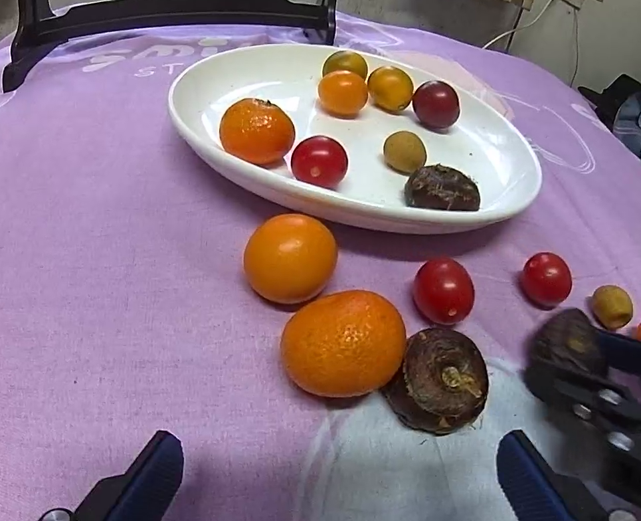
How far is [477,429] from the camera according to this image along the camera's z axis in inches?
5.83

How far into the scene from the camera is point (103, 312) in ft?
0.51

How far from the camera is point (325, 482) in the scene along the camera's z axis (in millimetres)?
126

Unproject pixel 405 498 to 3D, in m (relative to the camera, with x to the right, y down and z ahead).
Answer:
(0.030, 0.084, 0.125)

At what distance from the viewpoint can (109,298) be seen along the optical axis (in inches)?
6.38

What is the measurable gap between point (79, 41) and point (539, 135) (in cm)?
54.8

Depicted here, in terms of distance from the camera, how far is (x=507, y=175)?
272 mm

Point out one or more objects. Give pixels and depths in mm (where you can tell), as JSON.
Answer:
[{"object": "white plate", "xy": [503, 201]}, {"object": "dark wrinkled fruit", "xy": [440, 378], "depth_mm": 141}]

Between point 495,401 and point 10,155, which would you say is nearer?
point 495,401

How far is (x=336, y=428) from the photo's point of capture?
14.1cm

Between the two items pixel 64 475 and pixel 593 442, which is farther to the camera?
pixel 593 442

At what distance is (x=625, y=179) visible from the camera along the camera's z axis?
36.6 cm

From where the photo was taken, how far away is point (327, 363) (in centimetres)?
12.8

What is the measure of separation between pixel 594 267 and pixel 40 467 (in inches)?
13.14

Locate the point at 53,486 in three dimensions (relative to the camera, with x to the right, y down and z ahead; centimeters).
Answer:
(-9.6, 7.4, 10.4)

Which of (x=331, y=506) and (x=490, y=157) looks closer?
(x=331, y=506)

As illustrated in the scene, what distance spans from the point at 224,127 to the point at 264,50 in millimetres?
153

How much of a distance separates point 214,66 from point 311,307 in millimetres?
239
